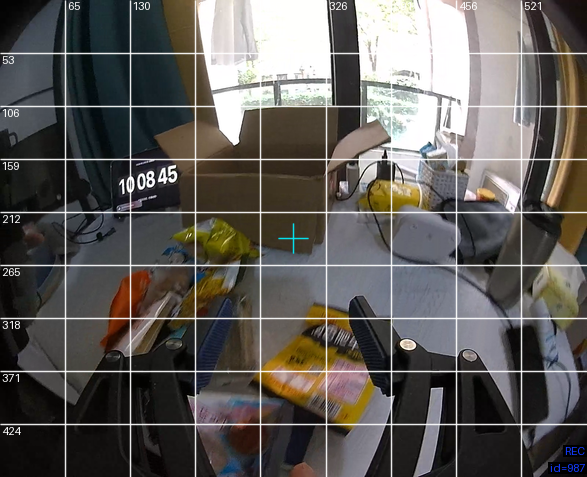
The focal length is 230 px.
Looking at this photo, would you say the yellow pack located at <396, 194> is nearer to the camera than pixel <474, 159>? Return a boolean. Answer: True
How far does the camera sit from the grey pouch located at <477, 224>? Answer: Its depth is about 32.4 centimetres.
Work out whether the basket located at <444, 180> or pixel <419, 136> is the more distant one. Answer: Pixel <419, 136> is further.
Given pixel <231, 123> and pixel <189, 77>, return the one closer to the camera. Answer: Pixel <189, 77>.
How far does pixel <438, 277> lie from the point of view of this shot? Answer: The camera is 30.5 centimetres from pixel <438, 277>.
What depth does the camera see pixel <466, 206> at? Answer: It's 35.9 centimetres away.
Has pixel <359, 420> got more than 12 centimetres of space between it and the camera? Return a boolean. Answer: True
